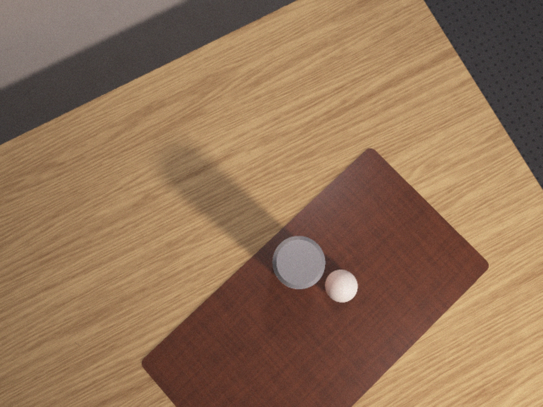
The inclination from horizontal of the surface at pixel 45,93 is 90 deg.
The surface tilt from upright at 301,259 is 90 deg.
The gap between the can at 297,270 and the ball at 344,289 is 17 mm.
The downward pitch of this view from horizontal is 81 deg.
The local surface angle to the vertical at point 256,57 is 90 deg.
